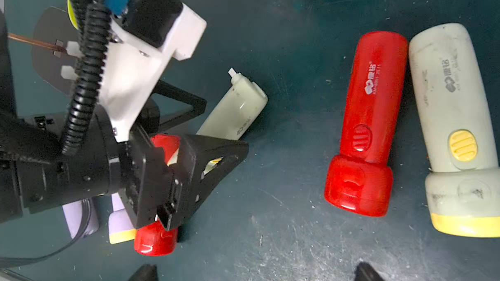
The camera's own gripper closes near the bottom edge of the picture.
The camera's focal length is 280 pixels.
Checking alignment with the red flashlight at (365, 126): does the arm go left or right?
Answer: right
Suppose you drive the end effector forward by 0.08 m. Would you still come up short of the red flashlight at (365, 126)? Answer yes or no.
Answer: yes
